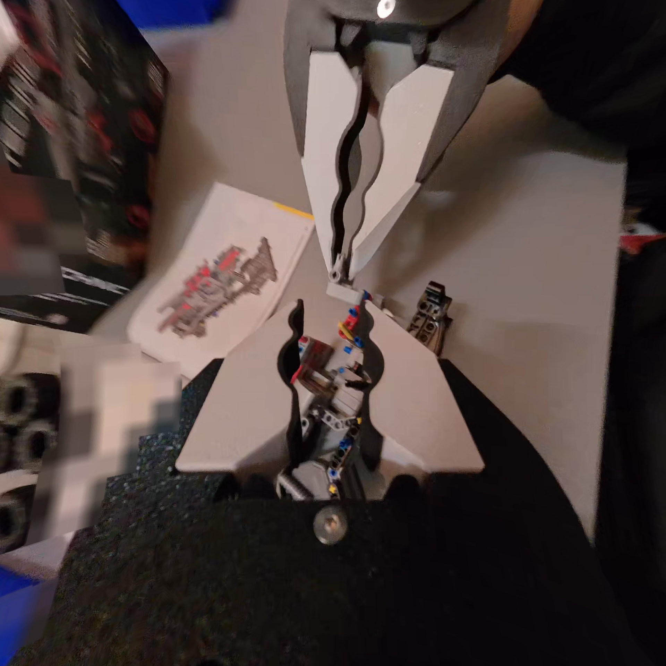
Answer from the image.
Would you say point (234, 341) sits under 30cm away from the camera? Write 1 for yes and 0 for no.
1

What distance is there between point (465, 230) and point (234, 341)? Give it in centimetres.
From point (465, 230) to point (234, 341) it is 22.3cm.

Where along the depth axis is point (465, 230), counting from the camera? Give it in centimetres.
The camera is separated from point (465, 230) by 23.6cm.

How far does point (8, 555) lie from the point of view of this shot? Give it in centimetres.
Point (8, 555) lies at roughly 29.0cm from the camera.

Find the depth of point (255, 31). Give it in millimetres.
Measured from the camera, point (255, 31) is 318mm away.

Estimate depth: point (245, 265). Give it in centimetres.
Point (245, 265) appears at a camera distance of 27.6cm.

